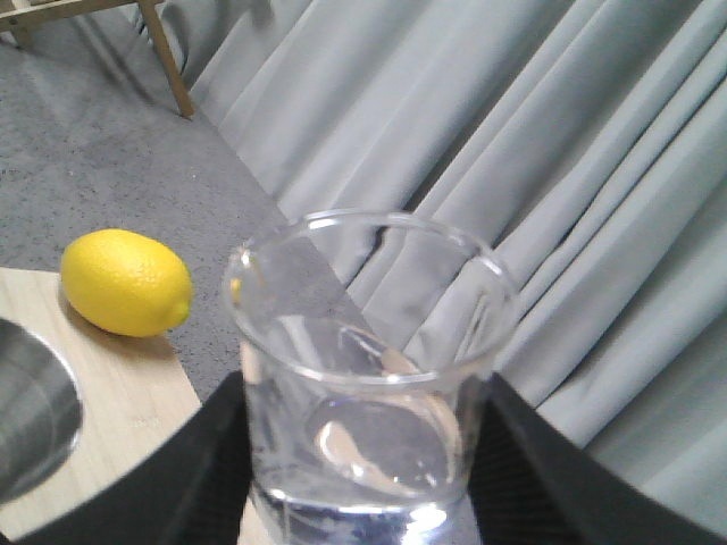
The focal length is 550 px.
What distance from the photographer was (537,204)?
612 mm

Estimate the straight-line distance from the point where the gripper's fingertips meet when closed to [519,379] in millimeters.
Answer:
505

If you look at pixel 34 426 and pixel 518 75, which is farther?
pixel 518 75

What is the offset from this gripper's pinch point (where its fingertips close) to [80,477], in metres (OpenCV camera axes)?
(-0.147, 0.078, 0.168)

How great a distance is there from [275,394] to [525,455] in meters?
0.038

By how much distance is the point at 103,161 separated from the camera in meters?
0.595

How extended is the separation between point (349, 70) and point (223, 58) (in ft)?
0.860

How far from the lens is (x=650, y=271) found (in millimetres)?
540

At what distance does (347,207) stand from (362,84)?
0.614ft

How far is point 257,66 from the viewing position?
874mm

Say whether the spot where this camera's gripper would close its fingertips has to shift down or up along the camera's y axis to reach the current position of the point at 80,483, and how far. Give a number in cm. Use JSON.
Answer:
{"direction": "down", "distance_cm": 8.1}

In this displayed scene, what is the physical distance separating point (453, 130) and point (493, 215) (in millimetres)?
121

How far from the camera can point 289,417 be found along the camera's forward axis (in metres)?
0.084

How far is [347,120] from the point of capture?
80.4cm

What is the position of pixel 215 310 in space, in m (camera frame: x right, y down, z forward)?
(-0.140, 0.046, 0.510)

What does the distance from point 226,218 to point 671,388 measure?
0.510 metres

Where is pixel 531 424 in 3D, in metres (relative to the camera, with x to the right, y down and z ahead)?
(0.026, 0.026, 0.090)

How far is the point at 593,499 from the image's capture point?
0.070m

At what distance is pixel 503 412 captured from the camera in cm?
9.4

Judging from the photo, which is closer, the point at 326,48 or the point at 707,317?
the point at 707,317

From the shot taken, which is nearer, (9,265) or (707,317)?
(9,265)

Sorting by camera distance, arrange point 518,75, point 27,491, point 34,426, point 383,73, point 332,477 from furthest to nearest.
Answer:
1. point 383,73
2. point 518,75
3. point 34,426
4. point 27,491
5. point 332,477

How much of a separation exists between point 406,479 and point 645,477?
1.727 ft

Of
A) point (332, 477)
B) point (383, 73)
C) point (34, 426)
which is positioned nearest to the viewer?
point (332, 477)

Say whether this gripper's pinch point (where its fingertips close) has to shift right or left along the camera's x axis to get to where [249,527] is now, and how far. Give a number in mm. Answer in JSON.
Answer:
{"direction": "left", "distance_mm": 70}

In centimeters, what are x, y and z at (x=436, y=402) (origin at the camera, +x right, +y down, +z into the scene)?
(0.9, 2.0, 7.7)

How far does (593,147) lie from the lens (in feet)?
1.842
